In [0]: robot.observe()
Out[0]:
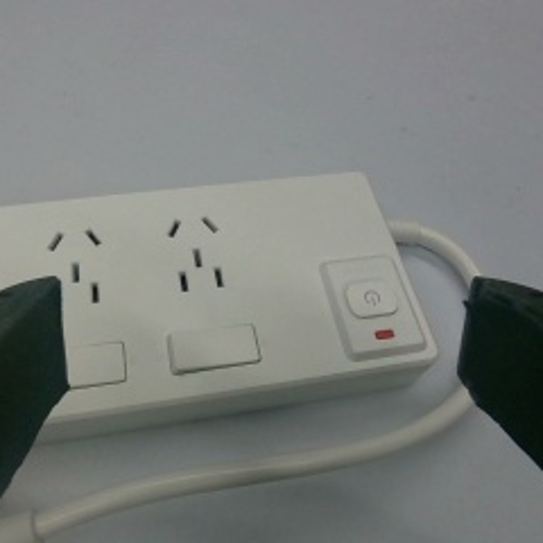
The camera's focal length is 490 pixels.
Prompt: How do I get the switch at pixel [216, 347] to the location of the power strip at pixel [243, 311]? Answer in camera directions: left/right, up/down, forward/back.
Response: 9 mm right; 11 mm up; 8 mm forward

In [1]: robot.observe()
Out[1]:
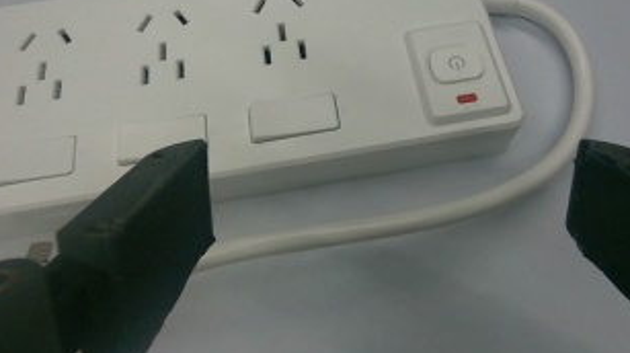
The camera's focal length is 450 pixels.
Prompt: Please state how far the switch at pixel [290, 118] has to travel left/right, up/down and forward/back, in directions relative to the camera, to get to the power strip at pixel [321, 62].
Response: 10 mm right; 20 mm up; 9 mm forward

